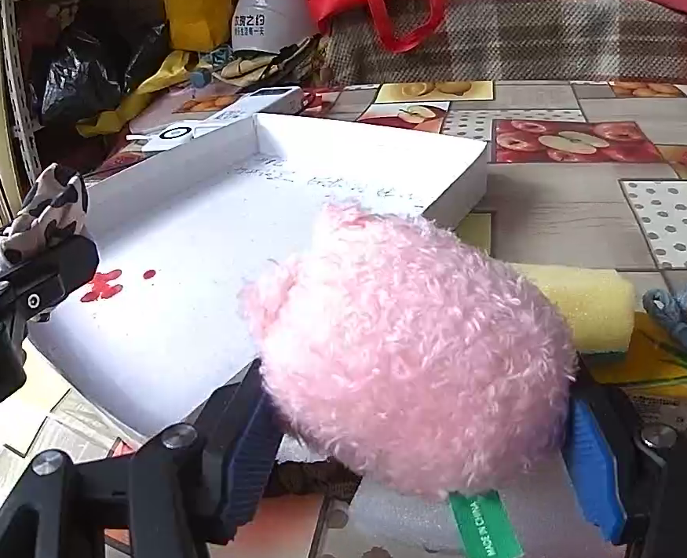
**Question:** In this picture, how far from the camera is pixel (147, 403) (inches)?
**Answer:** 8.3 in.

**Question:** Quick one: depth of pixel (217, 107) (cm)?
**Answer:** 65.6 cm.

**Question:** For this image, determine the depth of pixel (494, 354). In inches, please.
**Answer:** 3.4 in.

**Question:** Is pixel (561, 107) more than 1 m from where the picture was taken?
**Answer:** No.

